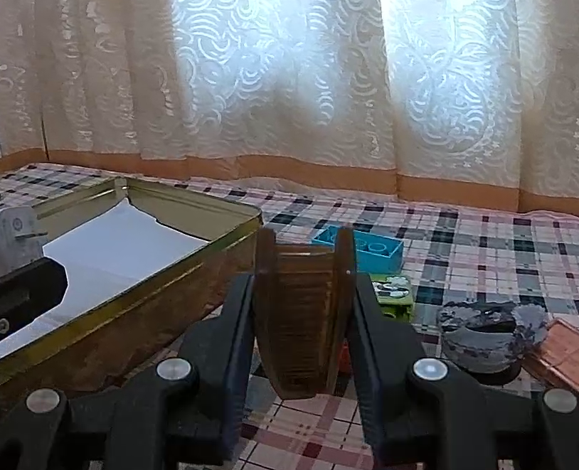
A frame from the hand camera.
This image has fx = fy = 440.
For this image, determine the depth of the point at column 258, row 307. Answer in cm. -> 10.9 cm
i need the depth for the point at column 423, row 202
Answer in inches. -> 19.4 in
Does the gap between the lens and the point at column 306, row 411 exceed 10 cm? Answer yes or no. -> yes
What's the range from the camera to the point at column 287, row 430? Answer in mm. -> 214 mm
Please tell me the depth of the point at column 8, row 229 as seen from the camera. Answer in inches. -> 5.8 in
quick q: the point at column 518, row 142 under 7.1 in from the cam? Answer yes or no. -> no
